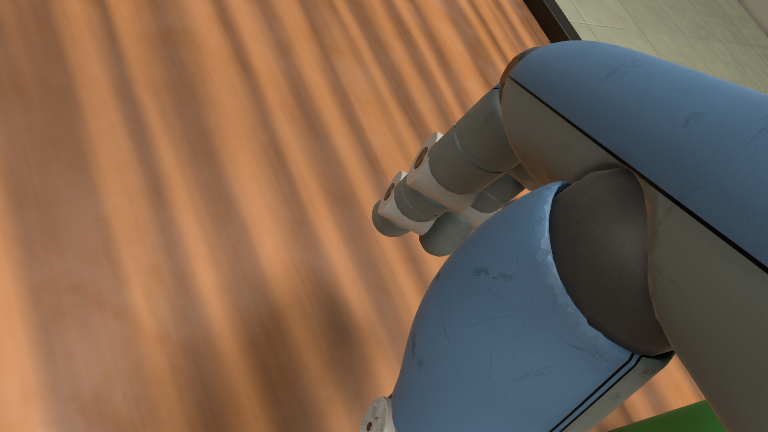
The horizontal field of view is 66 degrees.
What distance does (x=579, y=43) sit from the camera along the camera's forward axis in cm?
16.8

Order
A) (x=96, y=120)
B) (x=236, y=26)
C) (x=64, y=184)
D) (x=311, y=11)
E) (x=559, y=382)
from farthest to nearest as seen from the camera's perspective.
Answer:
(x=311, y=11), (x=236, y=26), (x=96, y=120), (x=64, y=184), (x=559, y=382)

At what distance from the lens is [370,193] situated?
0.473 m

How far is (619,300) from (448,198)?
0.501ft

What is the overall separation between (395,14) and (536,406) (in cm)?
56.9

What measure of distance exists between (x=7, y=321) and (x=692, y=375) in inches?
12.34

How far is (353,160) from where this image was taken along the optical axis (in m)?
0.482

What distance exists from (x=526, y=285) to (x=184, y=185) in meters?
0.319

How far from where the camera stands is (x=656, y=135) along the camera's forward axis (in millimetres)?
111

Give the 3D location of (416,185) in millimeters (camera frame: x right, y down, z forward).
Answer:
(14, -13, 256)

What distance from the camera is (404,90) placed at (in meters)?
0.567

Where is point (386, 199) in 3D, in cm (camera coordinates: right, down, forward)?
(0.1, -0.8, 29.5)

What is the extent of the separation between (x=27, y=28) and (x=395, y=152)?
0.283m

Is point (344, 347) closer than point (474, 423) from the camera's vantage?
No

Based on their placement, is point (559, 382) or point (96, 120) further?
point (96, 120)

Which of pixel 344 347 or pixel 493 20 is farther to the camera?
pixel 493 20

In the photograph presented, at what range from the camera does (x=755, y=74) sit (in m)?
4.332

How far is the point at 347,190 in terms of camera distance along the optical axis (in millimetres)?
462

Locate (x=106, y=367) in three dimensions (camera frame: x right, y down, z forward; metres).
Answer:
(-0.145, 0.079, 0.309)

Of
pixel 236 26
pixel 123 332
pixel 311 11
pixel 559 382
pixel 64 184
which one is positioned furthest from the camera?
pixel 311 11

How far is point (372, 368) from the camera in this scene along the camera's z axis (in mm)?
390

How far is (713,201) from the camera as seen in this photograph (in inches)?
3.60

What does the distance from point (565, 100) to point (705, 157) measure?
0.170 feet
